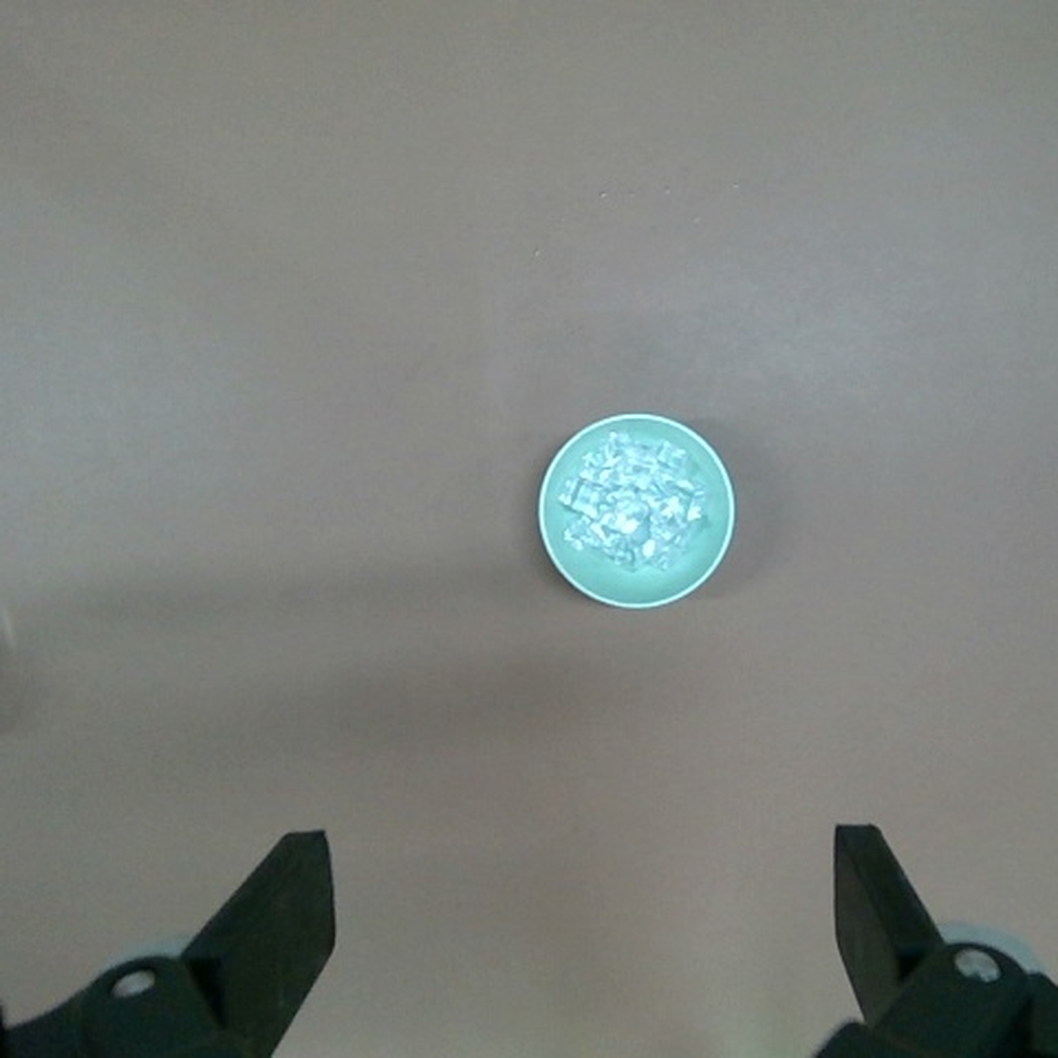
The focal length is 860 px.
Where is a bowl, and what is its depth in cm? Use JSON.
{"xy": [642, 585], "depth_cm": 62.9}
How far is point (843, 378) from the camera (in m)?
0.630
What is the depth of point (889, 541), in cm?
64.5
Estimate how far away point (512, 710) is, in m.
0.666
